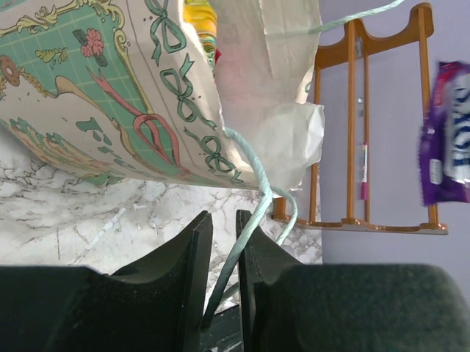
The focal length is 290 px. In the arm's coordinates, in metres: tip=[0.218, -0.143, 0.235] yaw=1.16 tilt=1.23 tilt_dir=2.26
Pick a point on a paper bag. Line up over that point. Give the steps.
Paper bag: pixel (110, 94)
Spot straight below the gripper: (51, 215)
Offset right in the picture ≈ -0.046 m (as if seen from straight overhead; perspective puts the point's pixel right of the landing spot)
Offset up in the picture ≈ 0.060 m
Picture right, in the arm's axes = (cos(yaw), sin(yaw)) = (cos(1.16), sin(1.16)) = (0.399, 0.917)
Picture up, in the arm's axes = (-sin(yaw), cos(yaw)) = (-0.917, 0.399)
Move = offset right * picture right + offset up * picture up = -0.046 * (0.399, 0.917) + 0.060 * (-0.917, 0.399) = (-0.073, -0.018) m
Target = tip + move = (0.218, -0.143) + (-0.073, -0.018) = (0.145, -0.161) m
Distance to move = sqrt((-0.073)^2 + (-0.018)^2) = 0.075 m
Lined up before moving (within 0.02 m)? 0.075 >= 0.02, so no
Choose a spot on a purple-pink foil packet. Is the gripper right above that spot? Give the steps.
Purple-pink foil packet: pixel (444, 144)
Spot straight below the gripper: (51, 215)
Offset right in the picture ≈ 0.205 m
Offset up in the picture ≈ 0.064 m
Picture right, in the arm's axes = (cos(yaw), sin(yaw)) = (cos(1.16), sin(1.16)) = (0.399, 0.917)
Picture up, in the arm's axes = (-sin(yaw), cos(yaw)) = (-0.917, 0.399)
Move = offset right * picture right + offset up * picture up = 0.205 * (0.399, 0.917) + 0.064 * (-0.917, 0.399) = (0.023, 0.214) m
Target = tip + move = (0.218, -0.143) + (0.023, 0.214) = (0.241, 0.071) m
Distance to move = sqrt(0.023^2 + 0.214^2) = 0.215 m
Lined up (within 0.02 m)? 0.215 >= 0.02, so no
